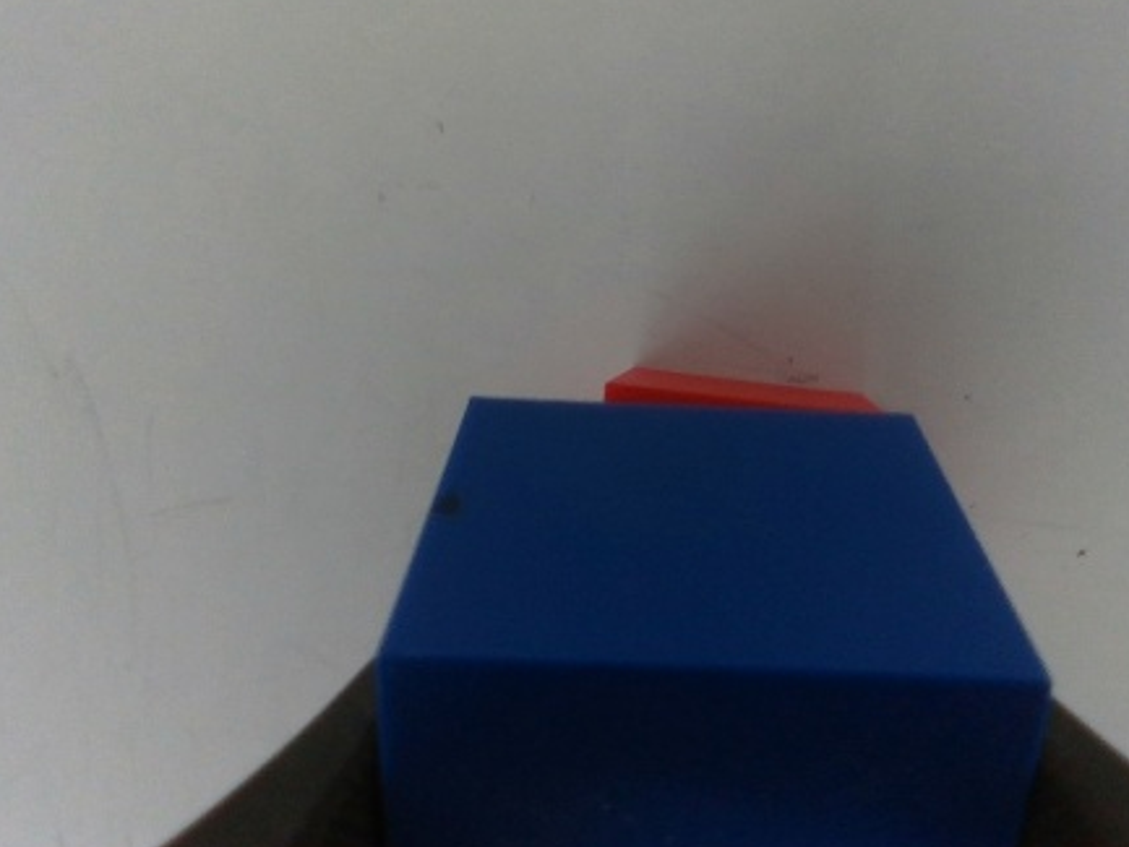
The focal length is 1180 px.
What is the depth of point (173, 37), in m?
0.25
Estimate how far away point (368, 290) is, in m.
0.25
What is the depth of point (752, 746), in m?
0.10
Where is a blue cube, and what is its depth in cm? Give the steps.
Location: (713, 616)
Endpoints: (381, 651), (1033, 651)
Span in the image = 1033 - 381 = 652 px
Real span ≈ 5.6 cm
Depth = focal length × real span / span in the image = 1180 × 5.6 / 652 = 10.1 cm
